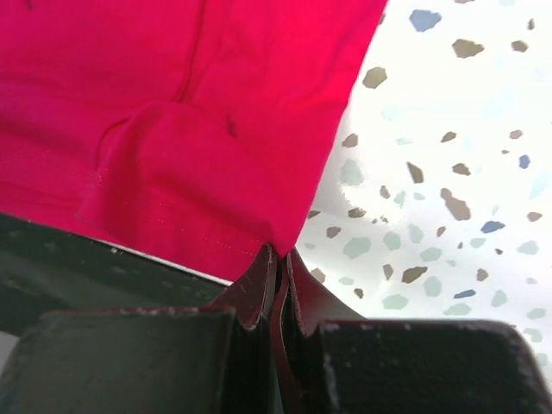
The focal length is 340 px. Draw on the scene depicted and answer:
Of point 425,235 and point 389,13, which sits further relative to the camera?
point 425,235

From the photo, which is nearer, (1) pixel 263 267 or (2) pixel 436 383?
(2) pixel 436 383

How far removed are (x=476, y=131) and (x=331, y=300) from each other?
0.637ft

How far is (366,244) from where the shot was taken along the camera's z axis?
0.828 feet

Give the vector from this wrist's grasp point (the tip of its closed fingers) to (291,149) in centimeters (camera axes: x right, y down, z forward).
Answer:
(0.7, -5.8, 6.8)

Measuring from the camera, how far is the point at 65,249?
0.847 feet

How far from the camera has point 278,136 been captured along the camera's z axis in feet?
0.705

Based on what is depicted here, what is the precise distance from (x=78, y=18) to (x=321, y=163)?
0.169 metres

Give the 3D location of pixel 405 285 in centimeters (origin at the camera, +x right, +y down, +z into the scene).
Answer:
(9.6, 5.7, 26.3)

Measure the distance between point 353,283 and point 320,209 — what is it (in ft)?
0.219

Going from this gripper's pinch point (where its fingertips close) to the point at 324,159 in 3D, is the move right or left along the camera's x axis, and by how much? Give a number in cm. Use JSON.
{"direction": "right", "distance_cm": 2.9}

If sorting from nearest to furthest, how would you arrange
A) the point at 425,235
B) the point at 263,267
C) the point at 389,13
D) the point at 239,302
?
1. the point at 239,302
2. the point at 263,267
3. the point at 389,13
4. the point at 425,235

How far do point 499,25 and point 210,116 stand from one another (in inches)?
7.23

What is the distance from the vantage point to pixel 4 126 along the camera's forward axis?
0.212 meters

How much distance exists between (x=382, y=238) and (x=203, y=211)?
13.1cm

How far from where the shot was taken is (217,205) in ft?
0.674

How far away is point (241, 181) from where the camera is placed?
0.207m

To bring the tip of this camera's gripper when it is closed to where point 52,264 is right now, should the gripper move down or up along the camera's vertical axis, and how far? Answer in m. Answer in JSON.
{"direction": "down", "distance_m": 0.023}

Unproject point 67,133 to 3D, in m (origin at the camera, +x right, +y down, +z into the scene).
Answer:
(-0.134, -0.049, 0.210)

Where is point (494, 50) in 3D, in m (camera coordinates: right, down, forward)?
(0.130, -0.099, 0.206)

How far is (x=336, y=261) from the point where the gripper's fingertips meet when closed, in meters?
0.118

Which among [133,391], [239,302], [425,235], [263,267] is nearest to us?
[133,391]

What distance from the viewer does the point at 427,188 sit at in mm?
237

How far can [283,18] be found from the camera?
197mm

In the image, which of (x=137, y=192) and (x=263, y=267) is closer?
(x=263, y=267)

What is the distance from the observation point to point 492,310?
0.268 metres
